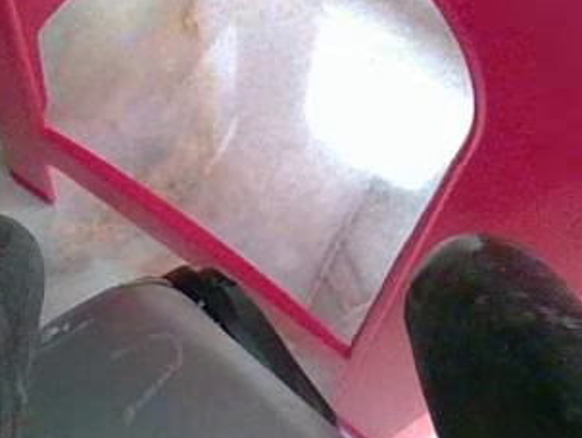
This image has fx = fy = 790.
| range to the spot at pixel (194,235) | 43.7 cm |
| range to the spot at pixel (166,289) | 20.6 cm |
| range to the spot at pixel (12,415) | 8.0 cm |
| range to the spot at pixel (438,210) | 24.9 cm |
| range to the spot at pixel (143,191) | 44.1 cm |
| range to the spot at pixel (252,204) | 60.3 cm |
